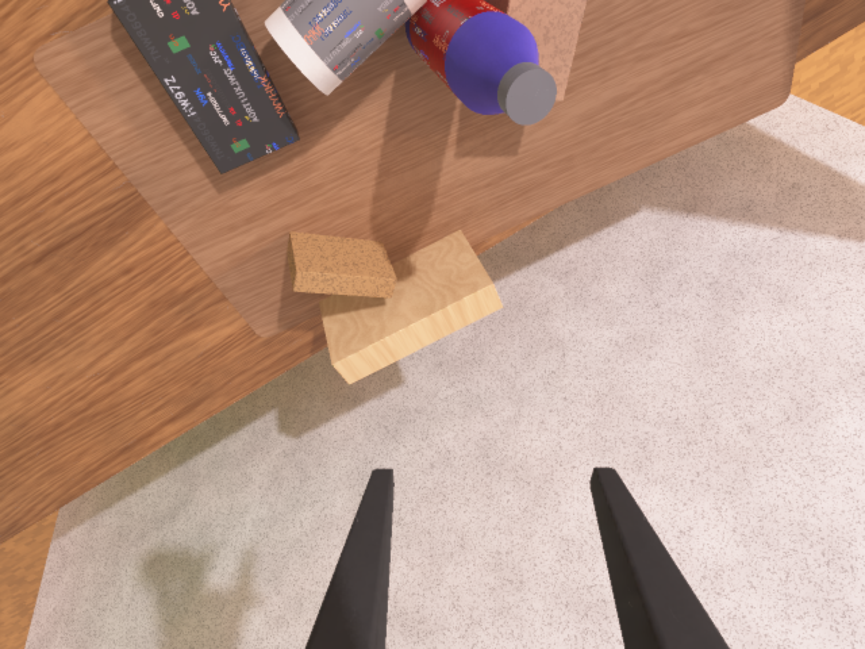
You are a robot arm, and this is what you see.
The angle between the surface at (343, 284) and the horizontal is 0 degrees.
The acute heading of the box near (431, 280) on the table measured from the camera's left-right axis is 22 degrees.
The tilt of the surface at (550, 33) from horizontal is 0 degrees.
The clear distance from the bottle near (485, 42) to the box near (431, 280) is 6.4 in.
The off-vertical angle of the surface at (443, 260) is 0 degrees.
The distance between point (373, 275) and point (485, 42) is 8.9 in.
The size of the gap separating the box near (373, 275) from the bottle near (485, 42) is 6.7 in.
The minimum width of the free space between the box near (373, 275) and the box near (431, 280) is 0.5 in.
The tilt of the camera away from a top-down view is 44 degrees.
